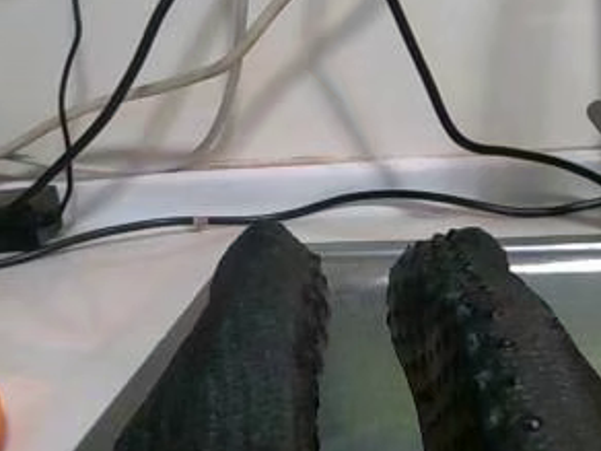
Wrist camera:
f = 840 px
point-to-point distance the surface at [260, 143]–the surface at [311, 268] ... 49.8 cm
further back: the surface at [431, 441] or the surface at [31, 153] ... The surface at [31, 153]
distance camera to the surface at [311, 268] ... 9.1 cm
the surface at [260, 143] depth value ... 58.4 cm
